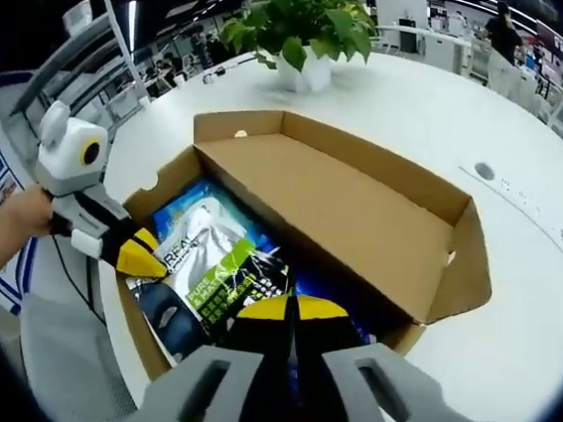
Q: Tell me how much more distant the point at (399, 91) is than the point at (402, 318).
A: ~304 millimeters.
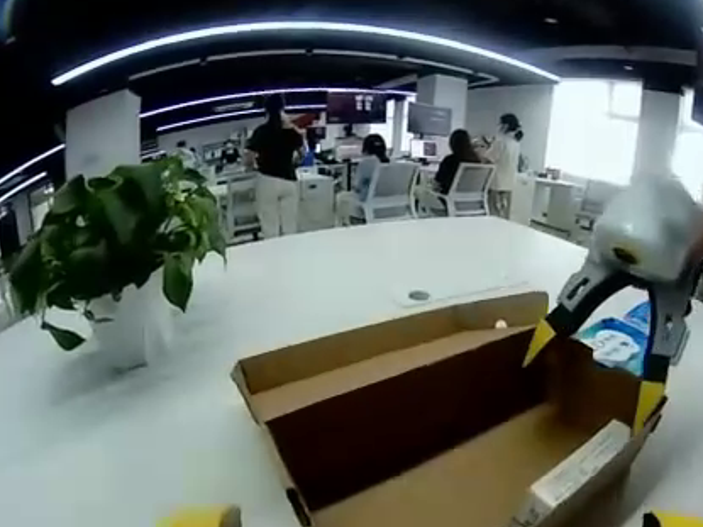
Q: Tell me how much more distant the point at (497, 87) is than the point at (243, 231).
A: ~2420 millimeters.
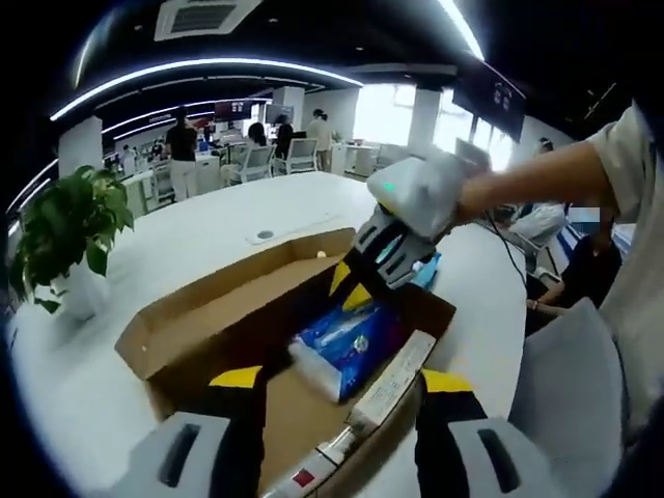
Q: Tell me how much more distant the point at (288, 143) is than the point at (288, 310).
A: ~2300 millimeters.
